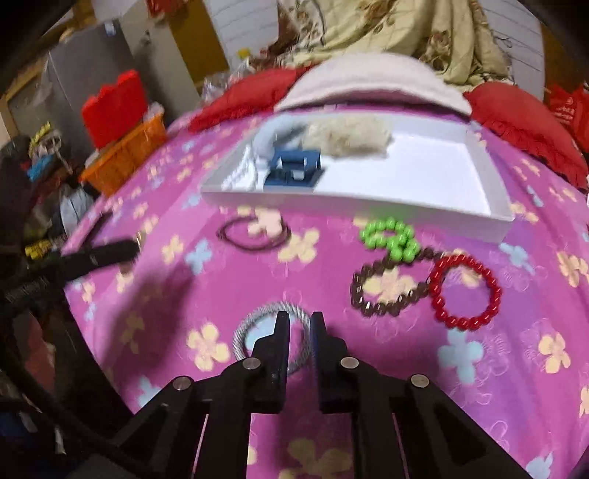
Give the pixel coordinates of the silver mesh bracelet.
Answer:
(241, 333)

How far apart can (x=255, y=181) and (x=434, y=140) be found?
27.1 centimetres

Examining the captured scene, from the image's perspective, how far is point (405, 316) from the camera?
5.54 inches

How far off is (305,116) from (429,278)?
319 mm

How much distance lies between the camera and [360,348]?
0.137 metres

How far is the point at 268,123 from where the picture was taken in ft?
0.910

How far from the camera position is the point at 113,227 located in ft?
1.147

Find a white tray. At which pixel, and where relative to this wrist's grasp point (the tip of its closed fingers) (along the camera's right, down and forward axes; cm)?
[350, 205], offset (4.5, -8.5, 5.8)

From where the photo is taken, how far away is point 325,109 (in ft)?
1.344

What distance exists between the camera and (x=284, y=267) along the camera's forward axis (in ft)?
0.622

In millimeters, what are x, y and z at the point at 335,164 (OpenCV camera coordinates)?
(47, -120, 260)

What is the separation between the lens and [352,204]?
0.612 ft

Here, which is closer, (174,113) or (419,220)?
(419,220)

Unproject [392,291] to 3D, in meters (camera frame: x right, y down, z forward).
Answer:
(0.070, 0.022, 0.154)

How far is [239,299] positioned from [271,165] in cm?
15.6

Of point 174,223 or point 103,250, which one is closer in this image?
point 103,250

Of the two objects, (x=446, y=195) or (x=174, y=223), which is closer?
(x=446, y=195)

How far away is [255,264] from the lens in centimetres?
20.0
